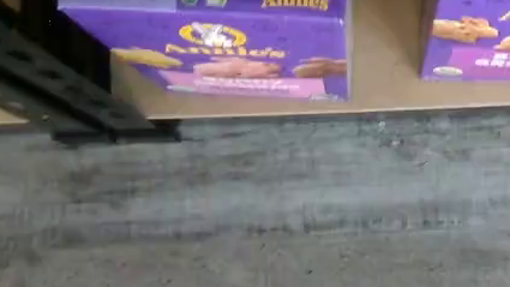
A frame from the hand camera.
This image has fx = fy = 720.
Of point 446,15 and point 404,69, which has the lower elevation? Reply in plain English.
It's point 404,69.
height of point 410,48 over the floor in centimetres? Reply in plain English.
Its height is 7.2 centimetres.
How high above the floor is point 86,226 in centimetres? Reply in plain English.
It's 0.0 centimetres up.
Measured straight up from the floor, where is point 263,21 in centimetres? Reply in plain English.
Its height is 26.4 centimetres.
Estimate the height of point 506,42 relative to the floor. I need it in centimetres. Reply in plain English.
It's 16.8 centimetres up.
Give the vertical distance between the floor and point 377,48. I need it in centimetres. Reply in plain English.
It's 7.3 centimetres up.
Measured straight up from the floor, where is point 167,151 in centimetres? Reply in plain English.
It's 0.0 centimetres up.
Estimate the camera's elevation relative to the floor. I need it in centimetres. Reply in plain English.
It's 60.5 centimetres up.
